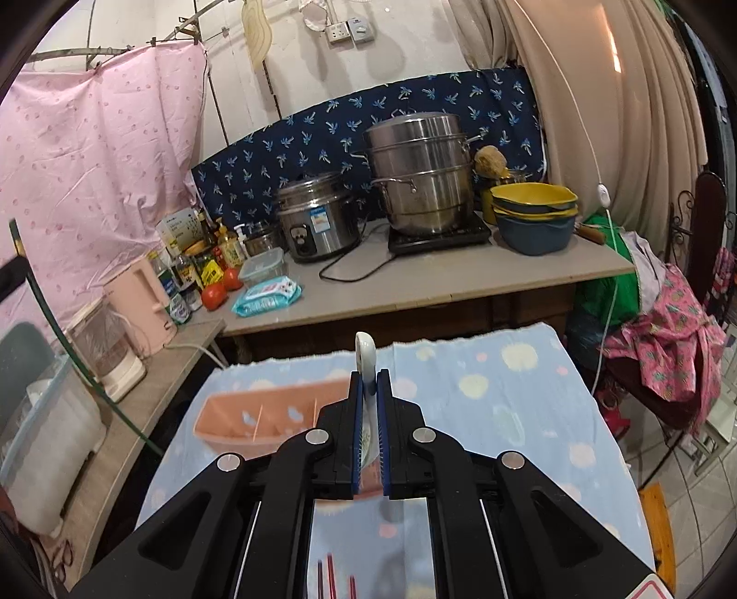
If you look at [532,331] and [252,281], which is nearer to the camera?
[532,331]

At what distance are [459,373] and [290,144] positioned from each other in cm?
99.6

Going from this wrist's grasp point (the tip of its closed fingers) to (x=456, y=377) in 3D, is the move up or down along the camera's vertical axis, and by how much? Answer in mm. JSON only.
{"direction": "down", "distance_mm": 64}

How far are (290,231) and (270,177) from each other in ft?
1.25

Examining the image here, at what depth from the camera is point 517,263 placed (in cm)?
60.2

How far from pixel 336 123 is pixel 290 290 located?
2.153ft

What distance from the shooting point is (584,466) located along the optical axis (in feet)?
0.73

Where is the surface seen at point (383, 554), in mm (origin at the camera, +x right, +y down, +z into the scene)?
(13, 254, 215)

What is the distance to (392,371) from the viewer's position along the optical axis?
45.0 cm

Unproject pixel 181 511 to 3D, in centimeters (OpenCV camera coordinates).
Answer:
(-4.1, 4.3, 3.9)

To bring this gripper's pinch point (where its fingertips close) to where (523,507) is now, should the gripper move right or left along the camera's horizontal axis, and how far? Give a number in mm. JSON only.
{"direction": "right", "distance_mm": 31}

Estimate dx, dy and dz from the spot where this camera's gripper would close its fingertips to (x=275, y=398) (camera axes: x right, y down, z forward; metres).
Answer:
(-0.100, 0.055, 0.146)

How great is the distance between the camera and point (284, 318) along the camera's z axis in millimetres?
642

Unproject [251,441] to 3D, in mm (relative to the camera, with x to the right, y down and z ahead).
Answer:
(-104, 114, 214)

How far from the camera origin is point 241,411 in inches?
11.09

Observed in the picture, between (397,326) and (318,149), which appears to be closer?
(397,326)

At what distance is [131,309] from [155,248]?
451 millimetres

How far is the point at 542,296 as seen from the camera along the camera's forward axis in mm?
659

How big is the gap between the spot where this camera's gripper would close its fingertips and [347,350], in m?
0.67

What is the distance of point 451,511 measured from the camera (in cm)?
4.4

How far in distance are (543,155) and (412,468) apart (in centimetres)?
106.7

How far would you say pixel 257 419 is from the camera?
0.29 meters

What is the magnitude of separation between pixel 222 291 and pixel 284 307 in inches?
11.38

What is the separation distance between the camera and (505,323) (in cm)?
73.6

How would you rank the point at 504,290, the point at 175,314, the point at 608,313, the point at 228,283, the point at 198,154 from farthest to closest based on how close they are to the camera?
the point at 198,154, the point at 228,283, the point at 175,314, the point at 608,313, the point at 504,290

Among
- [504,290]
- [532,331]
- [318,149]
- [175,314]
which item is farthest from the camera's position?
[318,149]

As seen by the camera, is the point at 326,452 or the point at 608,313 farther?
the point at 608,313
